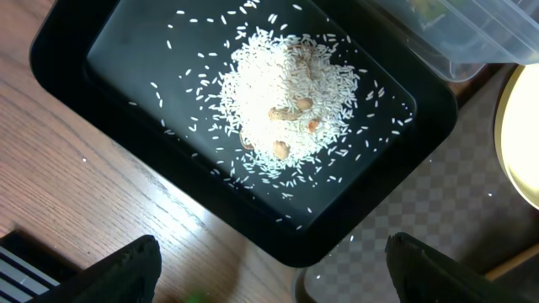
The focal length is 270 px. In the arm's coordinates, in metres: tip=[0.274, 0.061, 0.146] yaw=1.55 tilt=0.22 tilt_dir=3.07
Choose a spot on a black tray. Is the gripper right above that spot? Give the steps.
Black tray: at (96, 66)
Spot straight below the gripper: (269, 149)
Offset right in the image ≈ -0.147 m
Offset up in the image ≈ 0.071 m
Image right, in the arm's axes = (cos(yaw), sin(yaw)) = (cos(1.55), sin(1.55)) = (0.021, 1.000)
Image up, in the arm's axes = (-sin(yaw), cos(yaw)) = (-1.000, 0.021)
Move = offset right * image right + offset up * image up = -0.147 * (0.021, 1.000) + 0.071 * (-1.000, 0.021) = (-0.074, -0.146) m
New position = tip + move = (0.274, 0.061) + (-0.074, -0.146) = (0.200, -0.085) m
Distance to move = sqrt((-0.074)^2 + (-0.146)^2) = 0.164 m
Lined up (within 0.02 m)? 0.164 >= 0.02, so no
